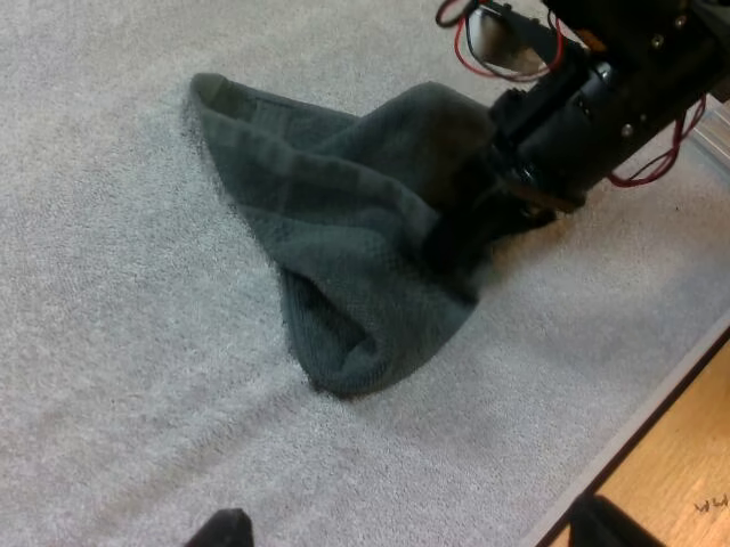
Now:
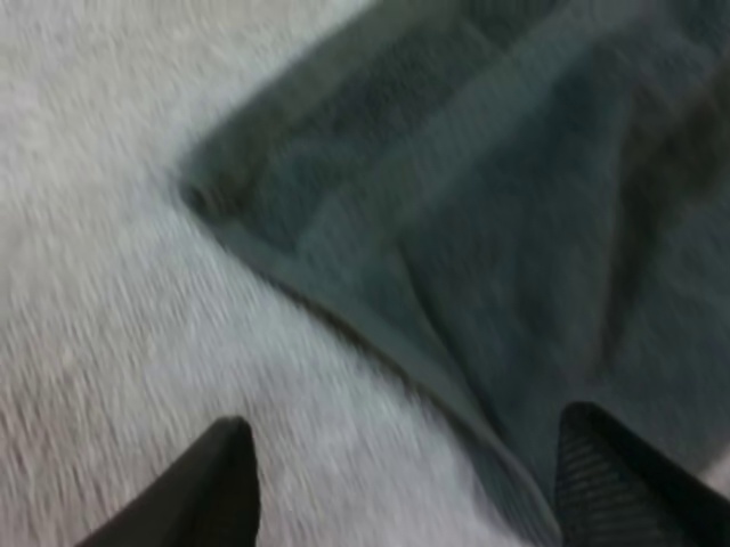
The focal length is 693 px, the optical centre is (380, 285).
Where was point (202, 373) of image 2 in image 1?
[51, 235]
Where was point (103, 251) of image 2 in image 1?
[1, 186]
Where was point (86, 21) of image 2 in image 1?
out of view
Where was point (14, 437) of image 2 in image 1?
out of view
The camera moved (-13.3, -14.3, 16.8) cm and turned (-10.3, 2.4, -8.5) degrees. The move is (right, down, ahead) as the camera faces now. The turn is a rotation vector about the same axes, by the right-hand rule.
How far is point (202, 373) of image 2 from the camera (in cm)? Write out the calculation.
In image 1: (51, 235)
Lens distortion: small
Corrected for the turn = (51, 235) rotated by (10.3, -2.4, 8.5) degrees = (23, 51)
Parallax in y = 51 - 373 = -322 px
Pixels from centre = 51 - 285 = -234 px
Depth = (focal length × move down - pixels from centre × move ahead) / parallax = (693 × (-14.3) - (-234) × 16.8) / (-322) = (-9909.9 - (-3931.2)) / (-322) = -5978.7 / (-322) = 18.6 cm
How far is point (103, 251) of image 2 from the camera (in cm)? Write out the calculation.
In image 1: (1, 186)
Lens distortion: small
Corrected for the turn = (1, 186) rotated by (10.3, -2.4, 8.5) degrees = (-29, -13)
Parallax in y = -13 - 251 = -264 px
Pixels from centre = -13 - 285 = -298 px
Depth = (focal length × move down - pixels from centre × move ahead) / parallax = (693 × (-14.3) - (-298) × 16.8) / (-264) = (-9909.9 - (-5006.4)) / (-264) = -4903.5 / (-264) = 18.6 cm
